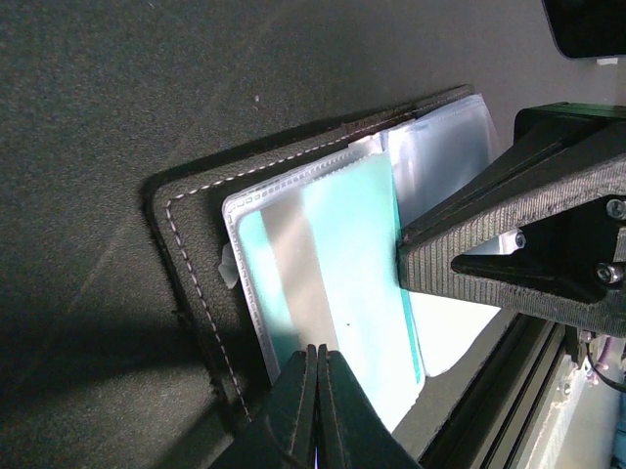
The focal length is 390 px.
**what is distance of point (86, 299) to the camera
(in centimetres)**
6.9 cm from the camera.

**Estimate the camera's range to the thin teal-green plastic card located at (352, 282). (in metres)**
Somewhere near 0.110 m.

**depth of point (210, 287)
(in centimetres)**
It's about 8.6 cm away.

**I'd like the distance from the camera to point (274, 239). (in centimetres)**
It's 9.0 cm away.

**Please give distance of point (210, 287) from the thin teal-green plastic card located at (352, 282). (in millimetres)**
Around 42 mm.

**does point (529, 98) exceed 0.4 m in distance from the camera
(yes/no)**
No

